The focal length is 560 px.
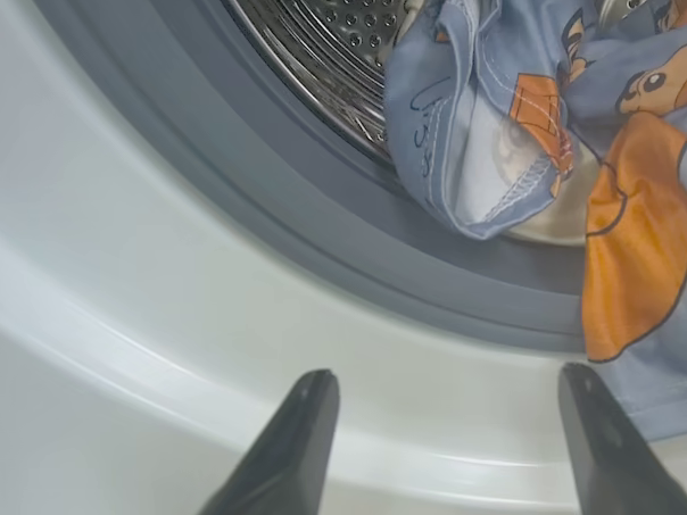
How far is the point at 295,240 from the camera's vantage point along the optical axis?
6.80 inches

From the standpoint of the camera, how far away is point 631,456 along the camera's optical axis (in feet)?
0.240

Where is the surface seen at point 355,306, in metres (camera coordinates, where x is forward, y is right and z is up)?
(0.191, 0.004, -0.017)

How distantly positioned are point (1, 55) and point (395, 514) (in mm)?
212

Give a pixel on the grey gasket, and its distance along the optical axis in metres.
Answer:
[282, 193], 0.169 metres

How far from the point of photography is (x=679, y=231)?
0.148 metres

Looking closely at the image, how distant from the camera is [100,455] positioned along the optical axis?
0.235 metres

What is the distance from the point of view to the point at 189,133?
6.22 inches

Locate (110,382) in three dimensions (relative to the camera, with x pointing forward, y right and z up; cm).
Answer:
(20.7, -7.7, -4.3)

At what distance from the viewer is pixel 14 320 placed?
19.4 centimetres

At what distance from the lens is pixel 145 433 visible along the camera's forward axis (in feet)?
0.728

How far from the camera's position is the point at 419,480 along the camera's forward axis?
0.233 m

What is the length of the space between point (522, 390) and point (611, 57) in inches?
4.91

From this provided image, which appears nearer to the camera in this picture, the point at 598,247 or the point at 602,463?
the point at 602,463

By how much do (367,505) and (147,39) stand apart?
7.59 inches

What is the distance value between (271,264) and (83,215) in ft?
0.175

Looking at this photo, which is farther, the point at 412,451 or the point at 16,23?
the point at 412,451

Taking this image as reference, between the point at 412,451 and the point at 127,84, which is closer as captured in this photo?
the point at 127,84
